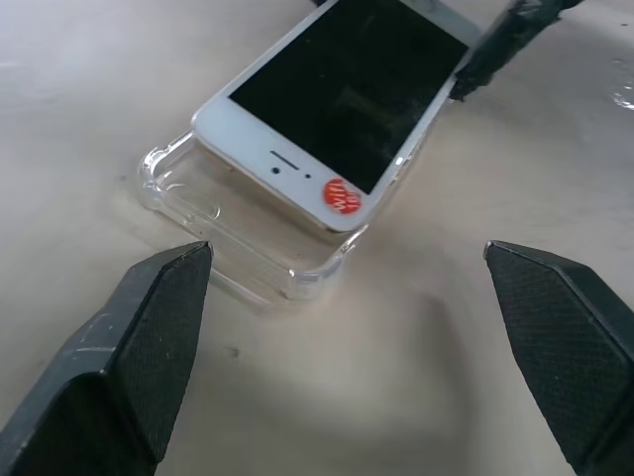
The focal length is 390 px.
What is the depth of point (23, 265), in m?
0.093
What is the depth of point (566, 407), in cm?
6.9
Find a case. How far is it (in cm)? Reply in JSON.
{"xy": [253, 243], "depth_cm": 11.0}
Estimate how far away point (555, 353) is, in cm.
7.2
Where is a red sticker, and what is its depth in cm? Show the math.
Pixel: (341, 196)
Edges: (325, 184), (355, 211)
Apparent span = √((355 − 325)² + (211 − 184)²) = 40 px
Actual span ≈ 1.2 cm
Depth = focal length × actual span ÷ apparent span = 390 × 1.2 ÷ 40 = 11.7 cm
